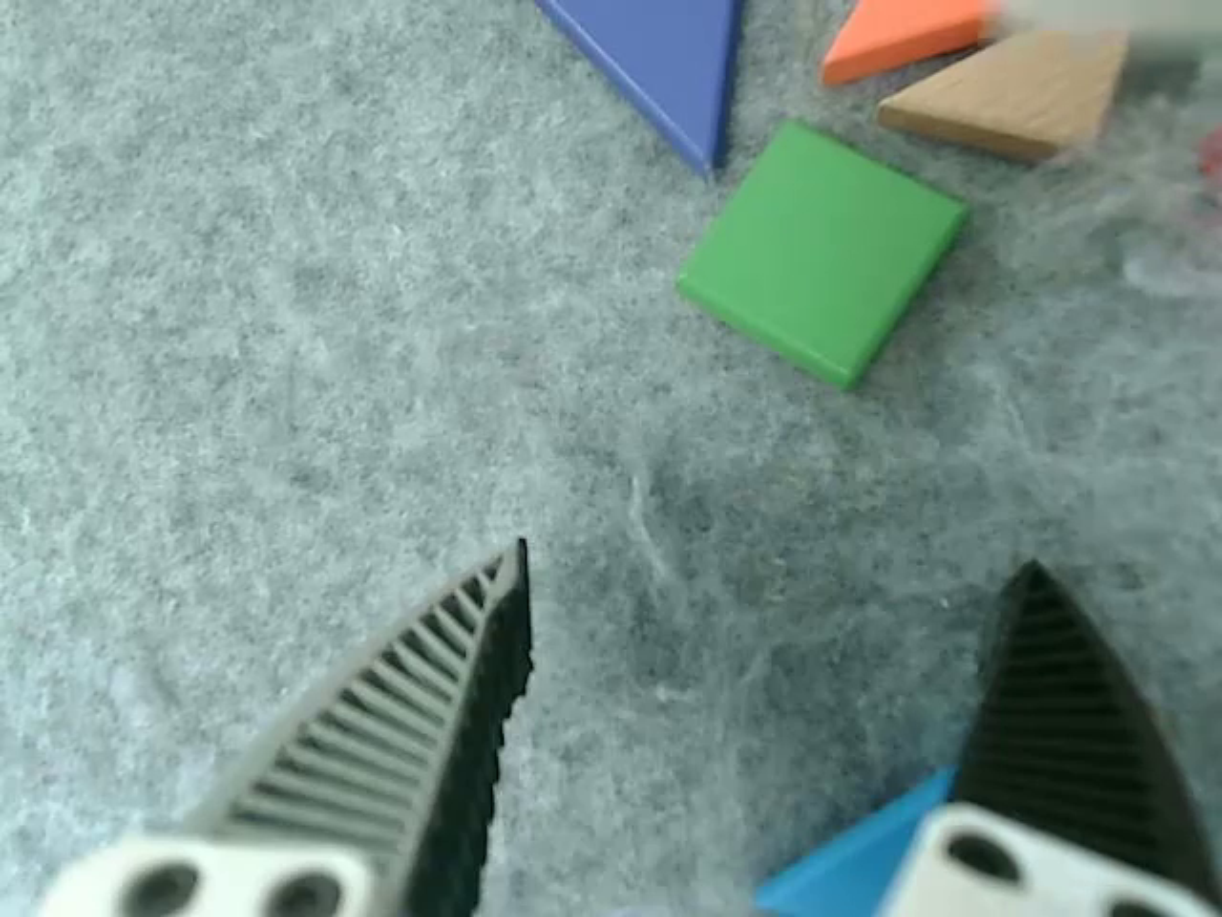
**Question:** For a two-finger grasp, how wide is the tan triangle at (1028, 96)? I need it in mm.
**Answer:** 18 mm

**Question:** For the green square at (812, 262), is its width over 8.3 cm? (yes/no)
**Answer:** No

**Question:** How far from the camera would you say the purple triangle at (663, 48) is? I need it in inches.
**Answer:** I'd say 6.2 in.

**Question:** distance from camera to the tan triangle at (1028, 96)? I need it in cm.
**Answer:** About 14.0 cm.

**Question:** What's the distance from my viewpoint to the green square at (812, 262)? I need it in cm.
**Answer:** 14.3 cm from the camera.

